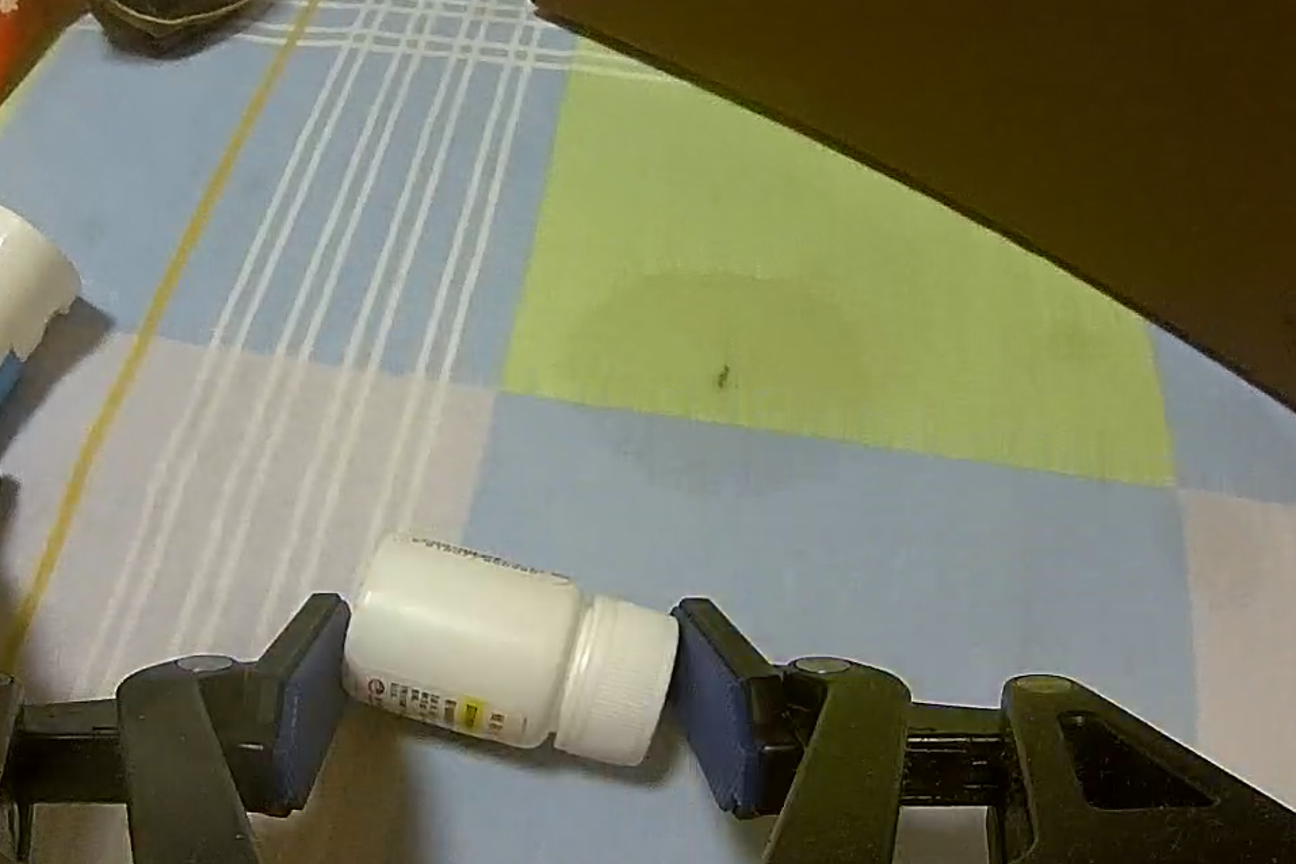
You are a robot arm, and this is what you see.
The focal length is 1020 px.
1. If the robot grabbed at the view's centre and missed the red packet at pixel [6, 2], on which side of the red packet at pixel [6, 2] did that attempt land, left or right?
Right.
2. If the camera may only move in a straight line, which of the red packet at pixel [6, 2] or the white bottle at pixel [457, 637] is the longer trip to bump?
The red packet.
